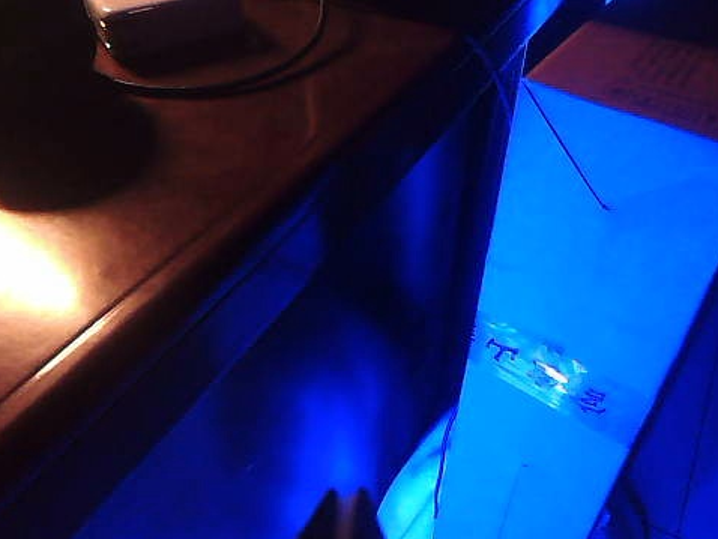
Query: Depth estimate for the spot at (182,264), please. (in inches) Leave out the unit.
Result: 10.5
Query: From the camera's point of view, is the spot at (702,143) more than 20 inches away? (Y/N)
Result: N
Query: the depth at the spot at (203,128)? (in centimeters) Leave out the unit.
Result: 33.9
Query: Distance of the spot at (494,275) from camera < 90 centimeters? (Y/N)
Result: Y
